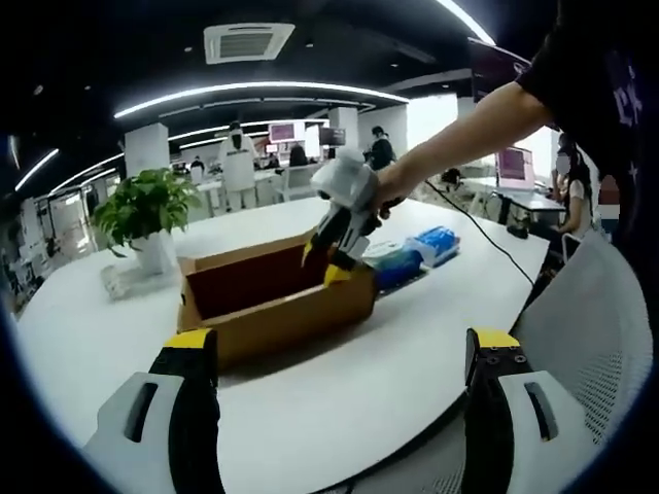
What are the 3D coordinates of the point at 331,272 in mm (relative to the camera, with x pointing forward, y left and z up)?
(296, 10, -47)

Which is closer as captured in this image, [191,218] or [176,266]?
[176,266]

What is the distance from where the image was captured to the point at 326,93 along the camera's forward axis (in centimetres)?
486.4

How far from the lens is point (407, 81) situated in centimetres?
404.1

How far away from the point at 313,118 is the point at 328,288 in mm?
7256

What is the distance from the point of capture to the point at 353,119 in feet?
20.583

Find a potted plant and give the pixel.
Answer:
(139, 211)

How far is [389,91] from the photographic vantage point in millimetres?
4627

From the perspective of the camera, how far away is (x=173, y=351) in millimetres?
69

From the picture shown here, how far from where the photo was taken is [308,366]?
0.255 metres

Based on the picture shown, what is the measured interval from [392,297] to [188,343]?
36.2 centimetres

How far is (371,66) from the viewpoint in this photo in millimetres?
3446

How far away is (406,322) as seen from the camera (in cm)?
32.5

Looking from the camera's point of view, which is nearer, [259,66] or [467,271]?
[467,271]

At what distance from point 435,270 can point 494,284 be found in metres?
0.149

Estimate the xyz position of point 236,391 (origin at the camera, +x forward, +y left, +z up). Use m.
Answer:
(0.207, 0.133, -0.199)

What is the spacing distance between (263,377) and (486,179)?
295.7 centimetres

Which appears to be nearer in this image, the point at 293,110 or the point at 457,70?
the point at 457,70
